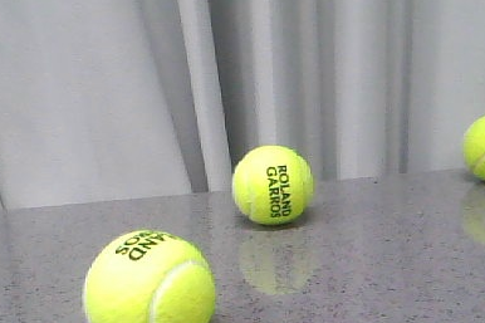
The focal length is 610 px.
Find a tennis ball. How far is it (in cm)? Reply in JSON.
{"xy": [147, 289], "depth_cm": 30.1}
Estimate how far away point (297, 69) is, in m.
0.647
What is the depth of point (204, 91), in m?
0.629
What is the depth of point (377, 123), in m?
0.651
